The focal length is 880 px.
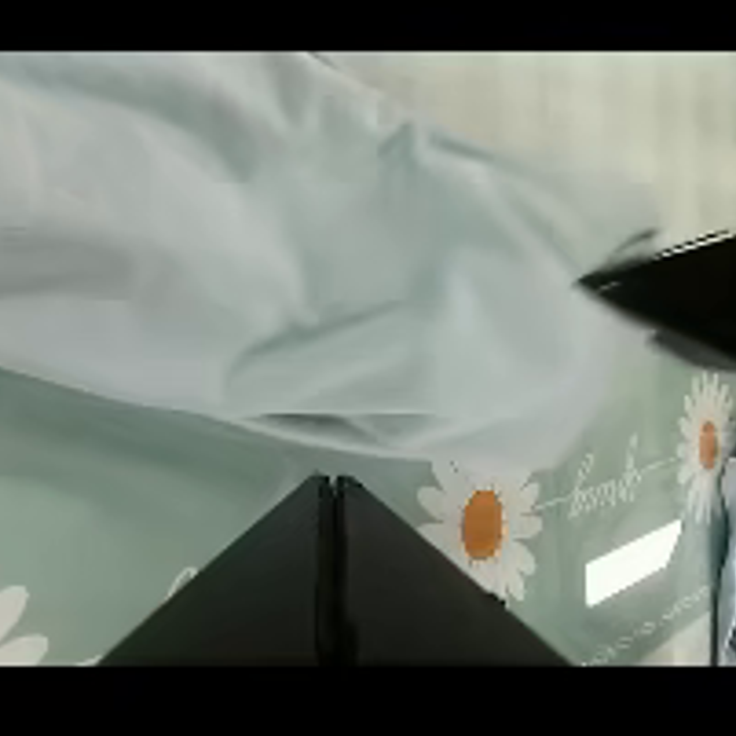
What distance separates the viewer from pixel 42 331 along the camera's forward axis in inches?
11.59

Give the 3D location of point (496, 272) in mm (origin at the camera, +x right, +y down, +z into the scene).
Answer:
(70, -52, 485)

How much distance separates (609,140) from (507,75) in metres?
0.117

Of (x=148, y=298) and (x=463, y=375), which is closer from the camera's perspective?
(x=148, y=298)

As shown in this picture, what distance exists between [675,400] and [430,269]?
28.9cm

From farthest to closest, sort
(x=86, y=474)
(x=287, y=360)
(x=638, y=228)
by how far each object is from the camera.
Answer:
(x=638, y=228) > (x=287, y=360) > (x=86, y=474)

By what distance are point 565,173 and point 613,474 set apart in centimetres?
19.6

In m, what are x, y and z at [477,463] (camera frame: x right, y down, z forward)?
(0.058, 0.051, 0.470)

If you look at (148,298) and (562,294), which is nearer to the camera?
(148,298)

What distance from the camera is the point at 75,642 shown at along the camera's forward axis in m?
0.302

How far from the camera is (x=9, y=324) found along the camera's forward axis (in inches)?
11.27

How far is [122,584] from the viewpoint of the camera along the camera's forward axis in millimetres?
315

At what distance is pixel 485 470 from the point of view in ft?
1.558

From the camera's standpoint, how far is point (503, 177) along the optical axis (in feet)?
1.606

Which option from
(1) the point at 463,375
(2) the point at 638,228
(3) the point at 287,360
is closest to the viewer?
(3) the point at 287,360

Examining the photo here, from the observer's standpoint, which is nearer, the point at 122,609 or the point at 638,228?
the point at 122,609

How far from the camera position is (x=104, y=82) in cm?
31.3

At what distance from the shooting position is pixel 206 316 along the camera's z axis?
344 millimetres

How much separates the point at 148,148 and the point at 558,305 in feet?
0.943

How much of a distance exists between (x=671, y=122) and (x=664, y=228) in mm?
80

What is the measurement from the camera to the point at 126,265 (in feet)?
1.044

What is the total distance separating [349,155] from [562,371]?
0.675 ft

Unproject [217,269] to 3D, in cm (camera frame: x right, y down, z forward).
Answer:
(-6.0, -3.9, 34.8)
